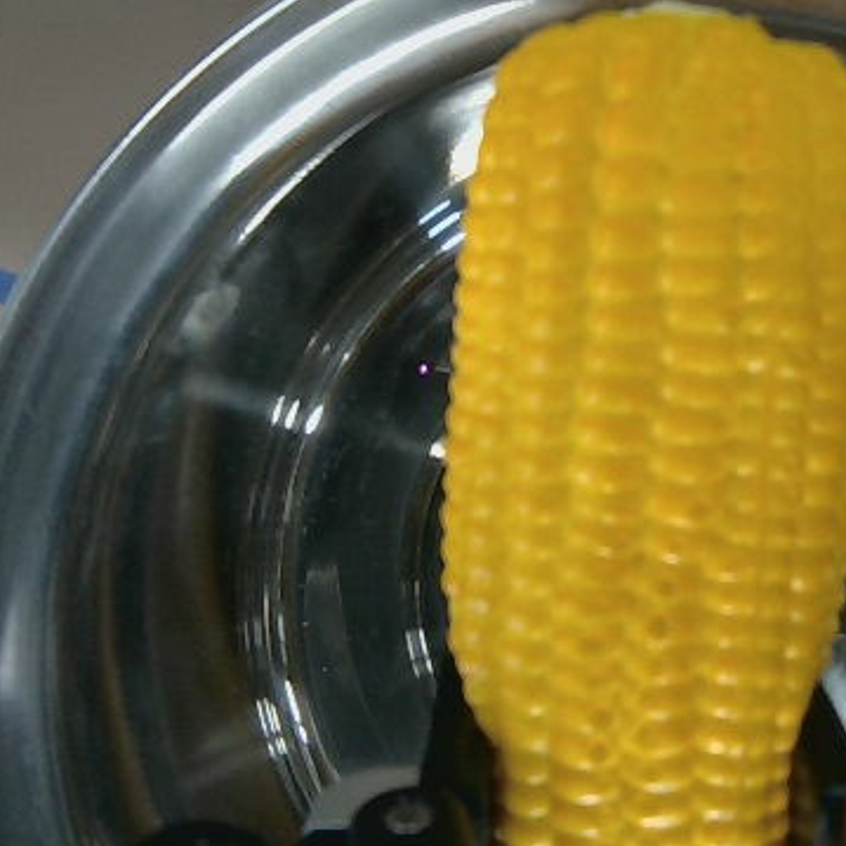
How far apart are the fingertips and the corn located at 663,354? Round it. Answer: 6 cm
